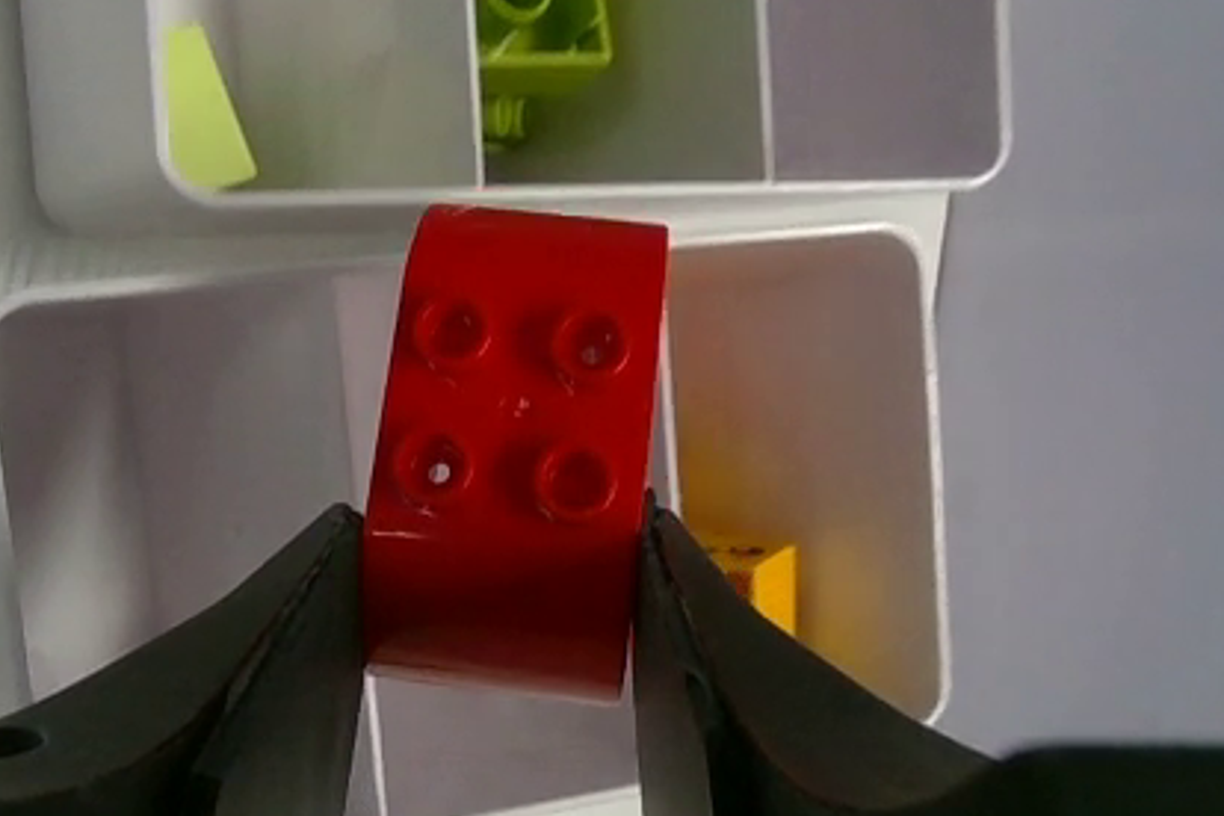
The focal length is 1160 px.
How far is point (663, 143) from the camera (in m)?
0.23
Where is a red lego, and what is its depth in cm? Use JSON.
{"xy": [521, 447], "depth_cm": 13.3}
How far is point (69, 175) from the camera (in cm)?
22.0
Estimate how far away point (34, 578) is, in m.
0.24
